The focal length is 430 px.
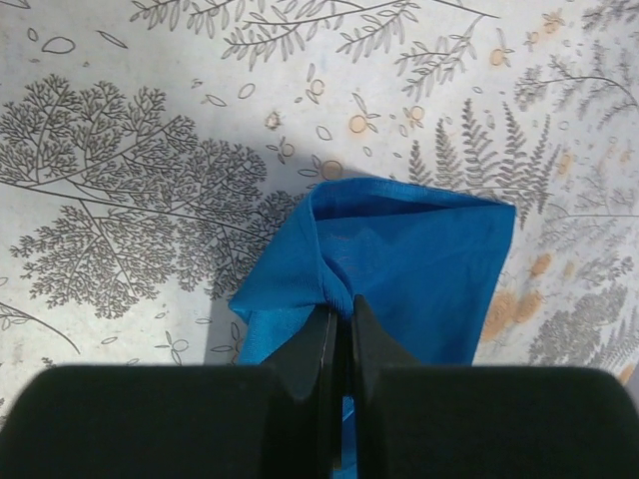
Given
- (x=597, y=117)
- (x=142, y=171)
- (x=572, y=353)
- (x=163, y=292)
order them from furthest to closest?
(x=572, y=353) → (x=597, y=117) → (x=163, y=292) → (x=142, y=171)

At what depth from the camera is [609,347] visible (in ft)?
1.52

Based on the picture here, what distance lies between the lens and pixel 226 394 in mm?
34

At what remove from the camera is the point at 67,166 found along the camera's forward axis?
0.490 ft

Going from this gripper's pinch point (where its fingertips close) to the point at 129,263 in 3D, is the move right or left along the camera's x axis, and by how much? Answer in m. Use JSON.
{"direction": "left", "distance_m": 0.083}

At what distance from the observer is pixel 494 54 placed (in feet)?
0.70

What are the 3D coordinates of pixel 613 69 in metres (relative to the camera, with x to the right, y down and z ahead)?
(0.192, -0.111, 0.264)

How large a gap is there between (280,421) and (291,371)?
39mm

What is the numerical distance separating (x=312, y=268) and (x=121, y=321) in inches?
3.43

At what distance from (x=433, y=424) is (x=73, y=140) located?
6.05 inches

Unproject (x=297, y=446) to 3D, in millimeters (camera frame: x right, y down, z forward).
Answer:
(-3, 25, 52)

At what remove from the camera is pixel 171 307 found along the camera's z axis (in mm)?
189

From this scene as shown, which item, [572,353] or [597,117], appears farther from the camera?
[572,353]

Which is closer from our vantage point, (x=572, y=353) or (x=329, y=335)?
(x=329, y=335)

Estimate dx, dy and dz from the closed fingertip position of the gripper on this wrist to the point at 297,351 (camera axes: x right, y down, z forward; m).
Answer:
(-0.014, 0.003, -0.058)

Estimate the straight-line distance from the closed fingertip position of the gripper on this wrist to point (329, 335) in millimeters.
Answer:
48

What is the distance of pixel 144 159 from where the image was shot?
16.0cm

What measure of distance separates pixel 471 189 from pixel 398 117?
0.07 m

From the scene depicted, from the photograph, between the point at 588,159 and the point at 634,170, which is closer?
the point at 588,159

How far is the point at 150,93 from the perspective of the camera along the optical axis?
15.1 centimetres

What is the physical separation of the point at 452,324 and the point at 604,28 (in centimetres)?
20.1

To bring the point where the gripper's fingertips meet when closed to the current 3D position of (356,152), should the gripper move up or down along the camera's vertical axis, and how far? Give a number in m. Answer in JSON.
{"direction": "up", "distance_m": 0.061}

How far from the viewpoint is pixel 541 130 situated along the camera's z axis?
25.5 cm

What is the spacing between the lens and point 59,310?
0.17m

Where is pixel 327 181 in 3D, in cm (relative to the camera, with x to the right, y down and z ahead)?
(0.4, -2.7, 19.6)

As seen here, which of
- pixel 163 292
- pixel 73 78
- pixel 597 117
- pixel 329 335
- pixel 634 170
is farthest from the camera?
pixel 634 170

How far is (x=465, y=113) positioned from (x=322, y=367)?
183mm
